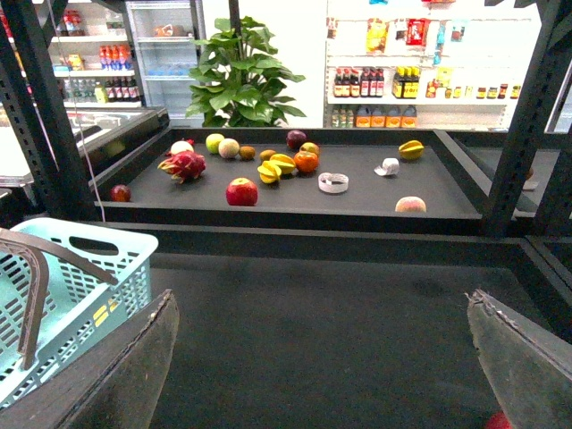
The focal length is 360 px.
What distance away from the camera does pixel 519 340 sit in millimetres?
79

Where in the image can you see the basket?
(88, 269)

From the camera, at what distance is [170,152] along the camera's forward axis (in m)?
1.381

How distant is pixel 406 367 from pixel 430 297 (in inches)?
7.24

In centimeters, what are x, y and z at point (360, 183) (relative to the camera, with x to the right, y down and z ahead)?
(24.7, -11.7, 119.0)

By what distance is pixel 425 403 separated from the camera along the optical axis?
0.533 m

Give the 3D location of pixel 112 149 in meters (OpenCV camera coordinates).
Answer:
(-0.611, -0.242, 1.239)

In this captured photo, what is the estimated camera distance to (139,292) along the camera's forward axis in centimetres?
57.7

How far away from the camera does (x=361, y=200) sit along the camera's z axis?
1.085 m

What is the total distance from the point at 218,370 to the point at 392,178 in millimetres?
878

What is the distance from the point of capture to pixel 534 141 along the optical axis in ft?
2.274

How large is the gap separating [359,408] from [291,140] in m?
1.125

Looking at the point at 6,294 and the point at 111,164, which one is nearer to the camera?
the point at 6,294

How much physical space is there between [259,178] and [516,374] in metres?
1.182

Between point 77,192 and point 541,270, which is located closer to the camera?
point 541,270

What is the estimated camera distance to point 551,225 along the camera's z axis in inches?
31.62

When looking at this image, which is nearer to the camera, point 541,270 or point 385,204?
point 541,270

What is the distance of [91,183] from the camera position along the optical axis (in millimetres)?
998
